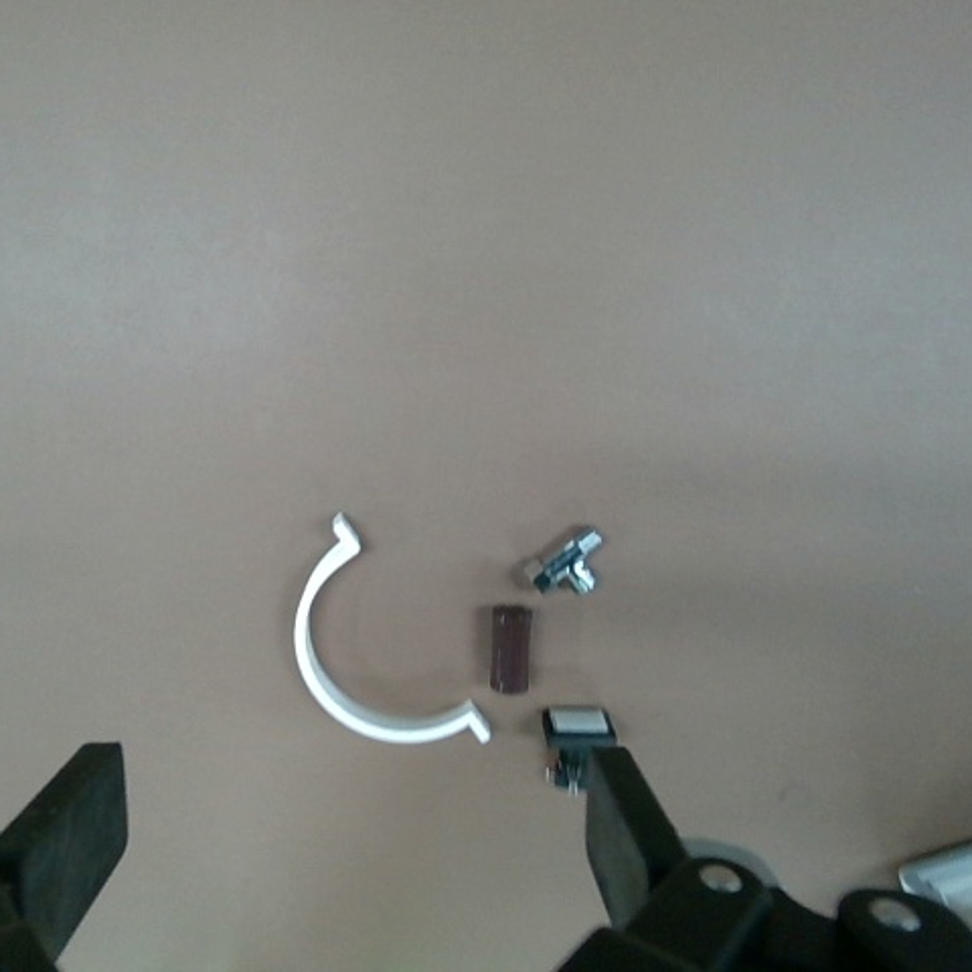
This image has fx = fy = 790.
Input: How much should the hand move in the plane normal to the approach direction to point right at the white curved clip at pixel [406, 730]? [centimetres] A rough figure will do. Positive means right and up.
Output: [1, -15]
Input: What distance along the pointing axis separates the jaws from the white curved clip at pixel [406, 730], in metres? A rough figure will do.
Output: 0.42
